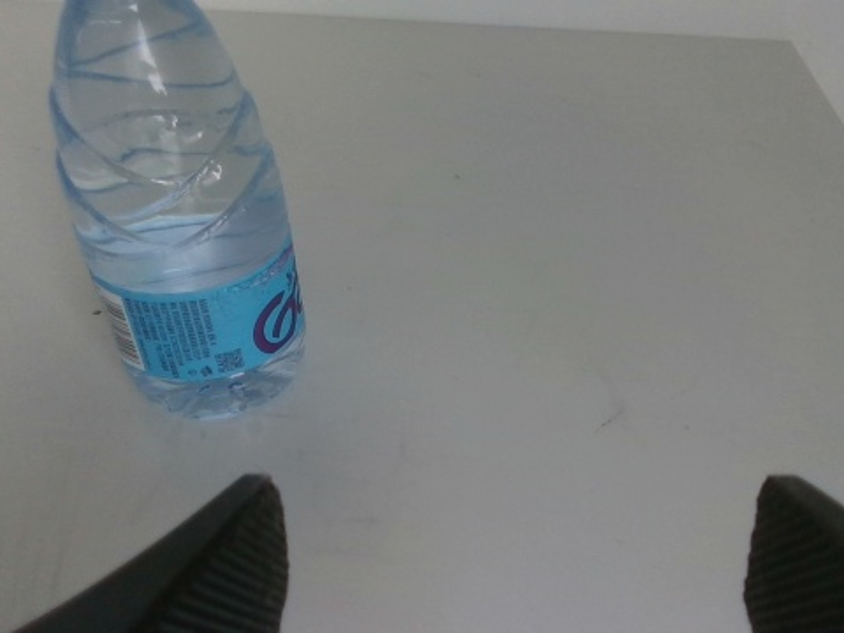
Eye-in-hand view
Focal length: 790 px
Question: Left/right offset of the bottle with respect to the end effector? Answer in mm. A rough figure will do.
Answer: Left by 94 mm

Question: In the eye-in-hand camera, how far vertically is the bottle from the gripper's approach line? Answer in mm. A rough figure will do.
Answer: Up by 29 mm

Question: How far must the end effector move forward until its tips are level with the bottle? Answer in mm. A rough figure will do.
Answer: Approx. 122 mm

